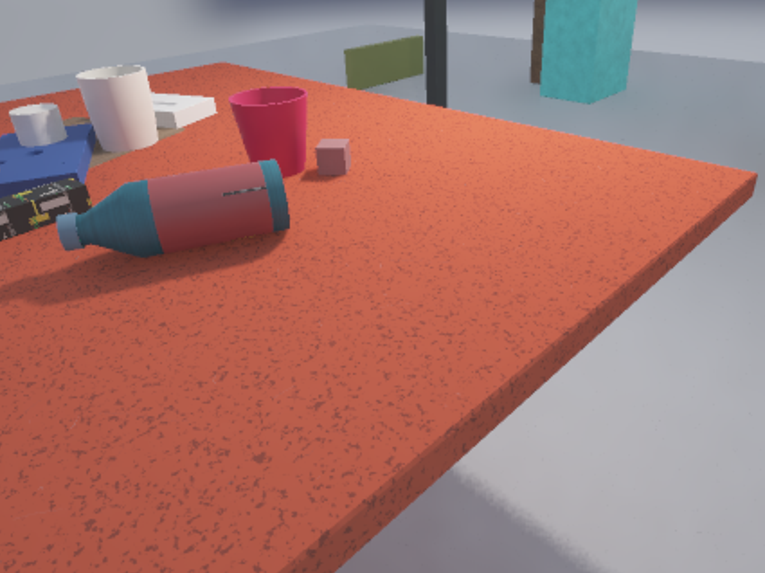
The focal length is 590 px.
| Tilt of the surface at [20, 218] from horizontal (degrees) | 90 |
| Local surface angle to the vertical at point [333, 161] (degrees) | 0 |
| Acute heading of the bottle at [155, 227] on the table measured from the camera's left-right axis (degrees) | 19 |
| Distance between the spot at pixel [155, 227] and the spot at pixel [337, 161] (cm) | 23 |
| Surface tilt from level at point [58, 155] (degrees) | 0 |
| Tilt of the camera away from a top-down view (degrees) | 58 |
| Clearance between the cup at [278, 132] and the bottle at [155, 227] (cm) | 9 |
